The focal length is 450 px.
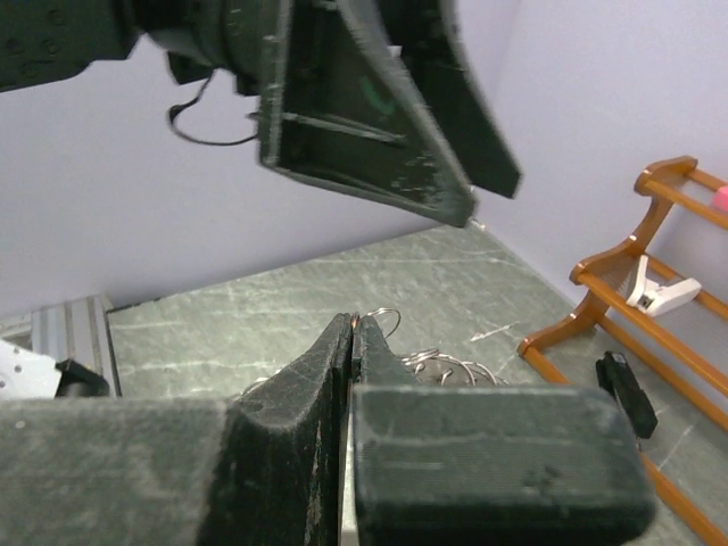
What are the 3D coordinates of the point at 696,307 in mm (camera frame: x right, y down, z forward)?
(441, 52, 602)

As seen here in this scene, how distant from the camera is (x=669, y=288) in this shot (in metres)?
0.553

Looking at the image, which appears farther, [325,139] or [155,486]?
[325,139]

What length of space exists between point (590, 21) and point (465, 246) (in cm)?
42.6

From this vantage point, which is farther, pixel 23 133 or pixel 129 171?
pixel 129 171

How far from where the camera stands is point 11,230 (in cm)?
57.3

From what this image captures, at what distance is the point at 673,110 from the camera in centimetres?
59.3

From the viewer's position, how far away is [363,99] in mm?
168

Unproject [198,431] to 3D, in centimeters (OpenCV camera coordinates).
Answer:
(-1.3, 1.2, 3.4)

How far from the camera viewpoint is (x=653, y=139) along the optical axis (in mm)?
624

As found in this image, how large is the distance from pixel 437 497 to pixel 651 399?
0.754 meters

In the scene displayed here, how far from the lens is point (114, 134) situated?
566 millimetres

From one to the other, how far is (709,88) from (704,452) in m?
0.471

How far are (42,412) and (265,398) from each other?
4.4 cm

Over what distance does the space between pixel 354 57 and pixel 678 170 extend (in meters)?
0.560

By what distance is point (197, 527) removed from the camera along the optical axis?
0.102ft

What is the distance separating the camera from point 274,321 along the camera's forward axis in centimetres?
69.0

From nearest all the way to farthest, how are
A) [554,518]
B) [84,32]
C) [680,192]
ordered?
[554,518]
[84,32]
[680,192]

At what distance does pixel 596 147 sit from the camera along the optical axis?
70.4 cm

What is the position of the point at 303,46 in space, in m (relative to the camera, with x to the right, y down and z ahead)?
(-0.026, -0.082, 0.164)

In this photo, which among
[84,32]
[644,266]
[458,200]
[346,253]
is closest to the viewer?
[458,200]

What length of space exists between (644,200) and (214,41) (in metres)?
0.658
